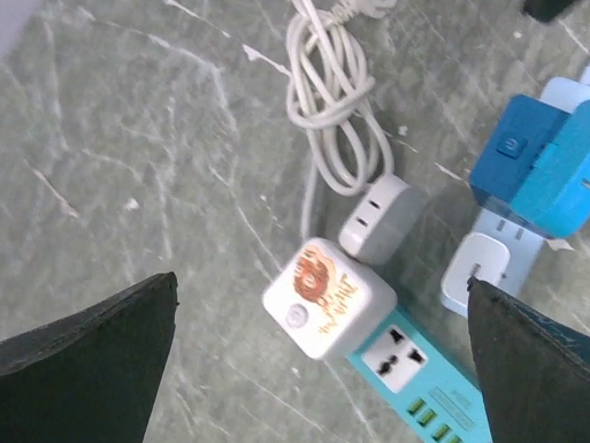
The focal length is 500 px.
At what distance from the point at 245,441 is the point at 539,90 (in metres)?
0.349

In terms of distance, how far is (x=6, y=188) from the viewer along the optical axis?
0.553 m

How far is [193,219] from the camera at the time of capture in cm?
45.0

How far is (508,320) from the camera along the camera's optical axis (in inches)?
4.26

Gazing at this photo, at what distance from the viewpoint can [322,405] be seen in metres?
0.373

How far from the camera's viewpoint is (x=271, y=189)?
42.4 cm

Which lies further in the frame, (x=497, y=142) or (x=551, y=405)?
(x=497, y=142)

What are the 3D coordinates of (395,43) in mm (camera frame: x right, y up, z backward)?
(83, 146, -403)

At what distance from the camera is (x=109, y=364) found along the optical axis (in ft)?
0.361

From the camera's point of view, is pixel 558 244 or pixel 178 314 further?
pixel 178 314

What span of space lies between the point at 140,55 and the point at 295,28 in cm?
17.9

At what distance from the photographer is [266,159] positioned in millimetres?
432

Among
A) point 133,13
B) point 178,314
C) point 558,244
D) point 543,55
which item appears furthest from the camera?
point 133,13

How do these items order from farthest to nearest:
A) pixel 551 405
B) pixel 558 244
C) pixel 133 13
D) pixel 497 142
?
1. pixel 133 13
2. pixel 558 244
3. pixel 497 142
4. pixel 551 405

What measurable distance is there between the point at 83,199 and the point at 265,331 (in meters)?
0.238

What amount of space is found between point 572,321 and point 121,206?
397mm

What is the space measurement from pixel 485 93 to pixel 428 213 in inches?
3.97

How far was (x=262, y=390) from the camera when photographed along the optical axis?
1.294ft

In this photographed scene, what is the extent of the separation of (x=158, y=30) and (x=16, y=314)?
31.4 centimetres

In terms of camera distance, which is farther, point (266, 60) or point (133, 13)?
point (133, 13)

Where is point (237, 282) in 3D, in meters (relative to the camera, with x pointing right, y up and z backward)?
(-0.047, -0.051, -0.421)

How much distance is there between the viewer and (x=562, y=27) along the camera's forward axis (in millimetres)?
351

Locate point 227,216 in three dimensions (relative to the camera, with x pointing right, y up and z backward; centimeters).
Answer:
(-5.7, 0.4, -43.7)
